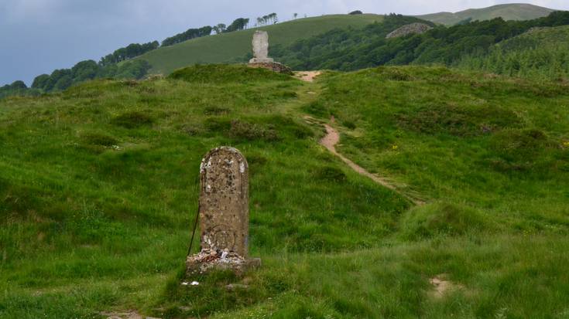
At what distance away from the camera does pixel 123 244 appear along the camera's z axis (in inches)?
510

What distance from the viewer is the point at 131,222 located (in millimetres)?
14406

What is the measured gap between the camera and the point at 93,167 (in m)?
17.7

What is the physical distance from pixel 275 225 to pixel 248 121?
9231 mm

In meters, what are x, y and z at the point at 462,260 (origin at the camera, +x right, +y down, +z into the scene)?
(3.47, 1.98, 9.93)

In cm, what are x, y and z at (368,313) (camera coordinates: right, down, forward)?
(129, 238, 783)

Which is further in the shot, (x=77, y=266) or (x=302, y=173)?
(x=302, y=173)

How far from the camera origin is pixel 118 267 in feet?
37.6

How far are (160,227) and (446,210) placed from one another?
27.2 ft

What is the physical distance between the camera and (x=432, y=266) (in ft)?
32.4

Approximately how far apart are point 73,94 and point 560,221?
2896 centimetres

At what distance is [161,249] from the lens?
12.5 metres

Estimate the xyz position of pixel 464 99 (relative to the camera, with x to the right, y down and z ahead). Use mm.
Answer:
(10984, -3677, 30984)

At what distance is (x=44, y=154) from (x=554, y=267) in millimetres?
16638

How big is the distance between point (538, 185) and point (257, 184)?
11263 millimetres

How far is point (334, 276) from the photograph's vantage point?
30.5 ft

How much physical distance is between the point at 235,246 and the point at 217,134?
41.6 feet

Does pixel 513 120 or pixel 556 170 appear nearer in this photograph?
pixel 556 170

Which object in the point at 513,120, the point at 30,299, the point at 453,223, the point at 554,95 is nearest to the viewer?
the point at 30,299

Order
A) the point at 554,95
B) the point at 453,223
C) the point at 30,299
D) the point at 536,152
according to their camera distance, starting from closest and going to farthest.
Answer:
the point at 30,299 < the point at 453,223 < the point at 536,152 < the point at 554,95

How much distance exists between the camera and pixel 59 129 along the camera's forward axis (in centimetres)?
2142

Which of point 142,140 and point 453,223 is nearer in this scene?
point 453,223

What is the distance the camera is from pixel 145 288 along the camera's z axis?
9.49 meters
